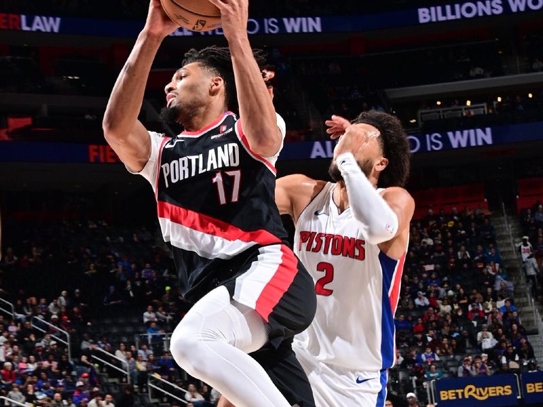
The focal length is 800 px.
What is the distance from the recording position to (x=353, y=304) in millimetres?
4461

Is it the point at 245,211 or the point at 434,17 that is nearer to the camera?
the point at 245,211

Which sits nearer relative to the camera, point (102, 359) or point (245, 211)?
point (245, 211)

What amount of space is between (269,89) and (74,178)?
883 inches

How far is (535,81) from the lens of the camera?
87.8 feet

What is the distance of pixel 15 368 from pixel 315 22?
16.0m

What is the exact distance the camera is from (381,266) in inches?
178

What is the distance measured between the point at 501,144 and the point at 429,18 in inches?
194

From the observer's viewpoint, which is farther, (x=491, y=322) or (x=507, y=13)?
(x=507, y=13)

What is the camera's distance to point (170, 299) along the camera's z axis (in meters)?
19.5

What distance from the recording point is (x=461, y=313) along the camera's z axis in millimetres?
19359

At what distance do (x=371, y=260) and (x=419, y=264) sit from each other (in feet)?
58.2

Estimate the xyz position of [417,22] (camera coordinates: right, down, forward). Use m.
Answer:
(4.80, -5.96, 26.23)

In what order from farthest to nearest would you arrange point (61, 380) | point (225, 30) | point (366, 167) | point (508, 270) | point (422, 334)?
point (508, 270), point (422, 334), point (61, 380), point (366, 167), point (225, 30)

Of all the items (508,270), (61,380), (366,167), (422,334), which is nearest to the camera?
(366,167)

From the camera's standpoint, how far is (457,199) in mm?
26312

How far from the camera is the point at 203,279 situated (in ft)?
11.4

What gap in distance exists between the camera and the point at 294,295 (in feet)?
11.2

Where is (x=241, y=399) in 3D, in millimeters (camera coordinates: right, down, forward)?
(-115, 746, 3043)

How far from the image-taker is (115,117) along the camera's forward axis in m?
3.52

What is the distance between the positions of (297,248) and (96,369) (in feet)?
38.2

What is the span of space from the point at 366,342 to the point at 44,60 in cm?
2385

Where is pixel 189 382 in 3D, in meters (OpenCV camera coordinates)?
(-1.59, 3.47, 15.52)
